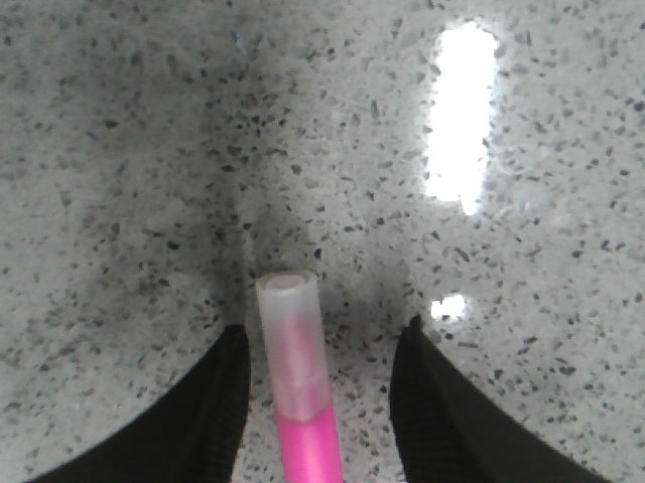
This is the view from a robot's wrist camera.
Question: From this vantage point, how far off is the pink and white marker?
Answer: 0.120 m.

